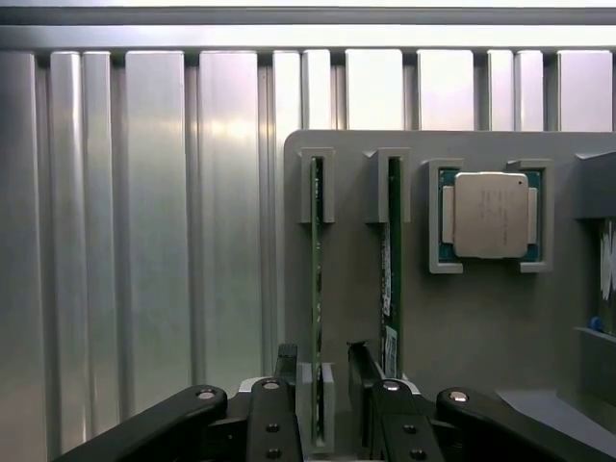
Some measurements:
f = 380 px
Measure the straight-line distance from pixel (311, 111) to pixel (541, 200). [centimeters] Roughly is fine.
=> 13 cm
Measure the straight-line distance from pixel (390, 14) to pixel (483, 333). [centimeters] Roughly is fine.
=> 18 cm
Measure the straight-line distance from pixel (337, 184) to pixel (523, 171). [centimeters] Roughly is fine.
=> 10 cm
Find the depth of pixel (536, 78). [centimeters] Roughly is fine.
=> 21 cm
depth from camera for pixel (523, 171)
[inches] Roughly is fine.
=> 8 in
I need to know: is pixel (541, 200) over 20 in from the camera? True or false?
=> False
